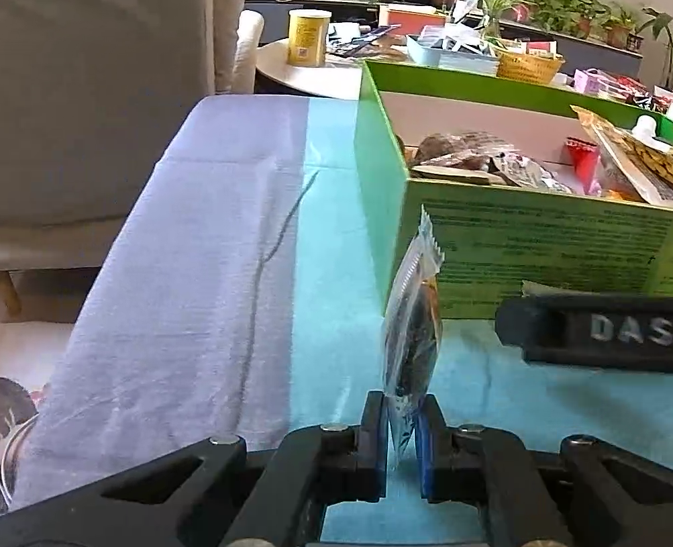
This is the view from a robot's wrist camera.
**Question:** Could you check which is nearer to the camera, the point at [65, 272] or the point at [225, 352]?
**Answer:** The point at [225, 352].

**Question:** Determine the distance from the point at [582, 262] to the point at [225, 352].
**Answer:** 0.166m.

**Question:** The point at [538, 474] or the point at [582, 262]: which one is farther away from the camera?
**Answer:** The point at [582, 262].

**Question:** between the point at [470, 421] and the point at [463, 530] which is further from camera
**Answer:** The point at [470, 421].

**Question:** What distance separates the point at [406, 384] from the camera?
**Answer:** 0.129m.

